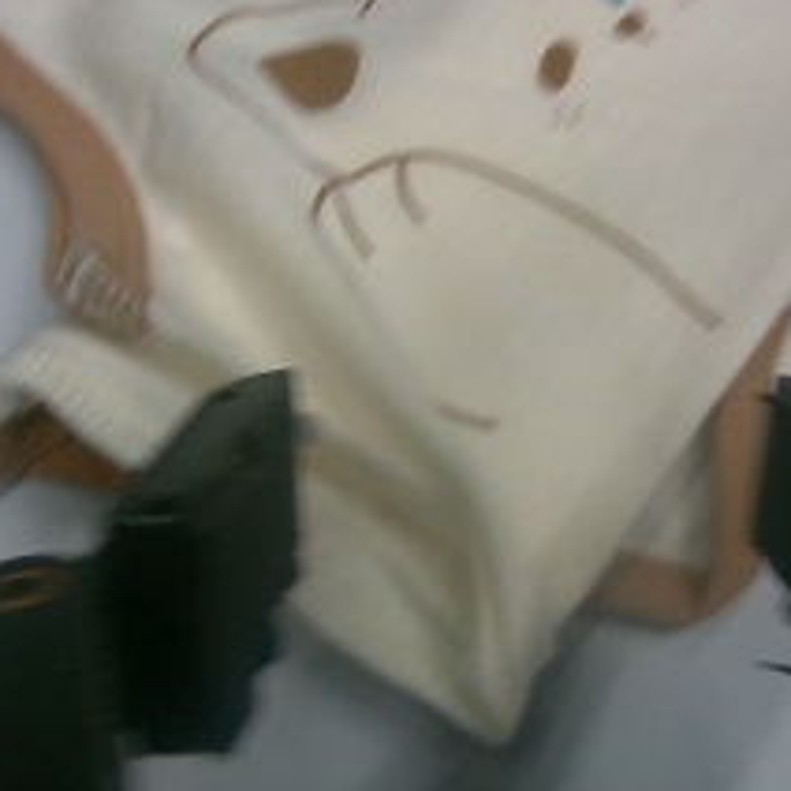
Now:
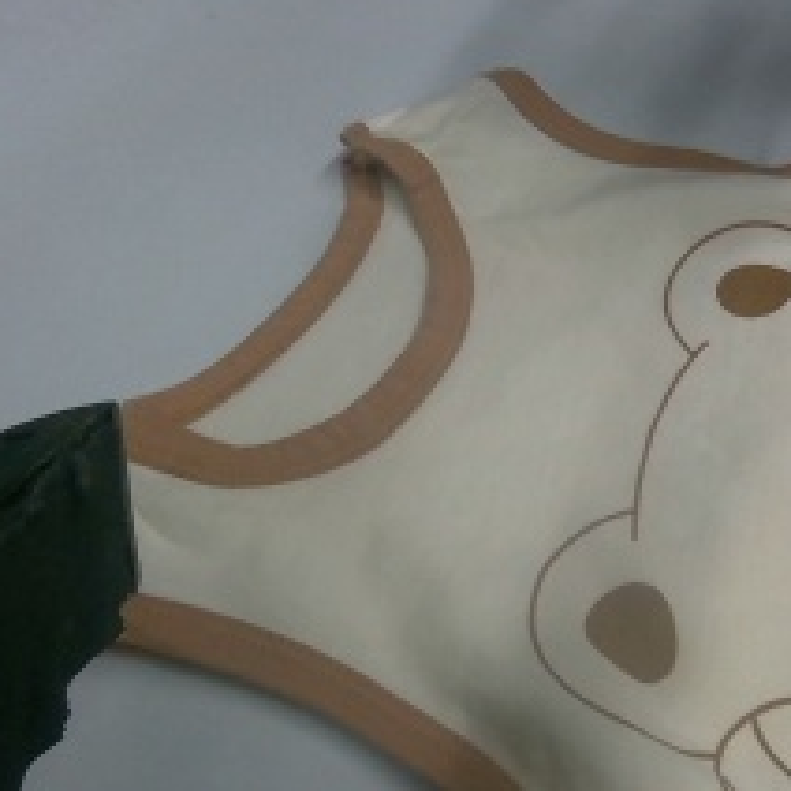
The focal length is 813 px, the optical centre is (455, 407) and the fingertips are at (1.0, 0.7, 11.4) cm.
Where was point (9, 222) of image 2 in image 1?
out of view
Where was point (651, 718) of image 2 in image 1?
[289, 129]
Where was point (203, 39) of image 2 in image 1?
out of view
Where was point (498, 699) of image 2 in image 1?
[126, 65]
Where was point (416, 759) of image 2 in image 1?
[0, 90]
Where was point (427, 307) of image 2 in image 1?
out of view
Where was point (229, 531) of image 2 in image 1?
out of view
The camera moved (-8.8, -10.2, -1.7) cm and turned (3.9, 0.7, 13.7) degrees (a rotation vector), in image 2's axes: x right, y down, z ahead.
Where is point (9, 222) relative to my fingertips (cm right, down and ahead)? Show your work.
Same point in image 1: out of view, so can't triangulate
Depth by eye ≈ 24.8 cm
Right of the camera = (x - centre x) * depth / focal length = (9 - 455) * 24.8 / 813 = -13.6 cm
Down from the camera = (y - centre y) * depth / focal length = (222 - 407) * 24.8 / 813 = -5.6 cm
Offset = (right, down, depth) - fingertips = (-13.6, -5.6, 24.8) - (1.0, 0.7, 11.4) = (-14.6, -6.3, 13.4) cm
Would closing now pinch that exact spot? no
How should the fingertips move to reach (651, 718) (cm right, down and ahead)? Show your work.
Same point in image 1: (289, 129)
Lens distortion: small
Without the rotation = (289, 129) rotated by (-3.9, -0.7, -13.7) degrees = (228, 235)
Shift in y = 235 - 718 = -483 px
Pixels from centre = 235 - 407 = -172 px
Depth = (focal length * move down - pixels from centre * move ahead) / shift = (813 * (-10.2) - (-172) * (-1.7)) / (-483) = (-8292.6 - 292.4) / (-483) = -8585 / (-483) = 17.8 cm
Right of the camera = (x - centre x) * depth / focal length = (651 - 455) * 17.8 / 813 = 4.3 cm
Down from the camera = (y - centre y) * depth / focal length = (718 - 407) * 17.8 / 813 = 6.8 cm
Offset = (right, down, depth) - fingertips = (4.3, 6.8, 17.8) - (1.0, 0.7, 11.4) = (3.3, 6.1, 6.4) cm
Would closing now pinch that exact spot? no
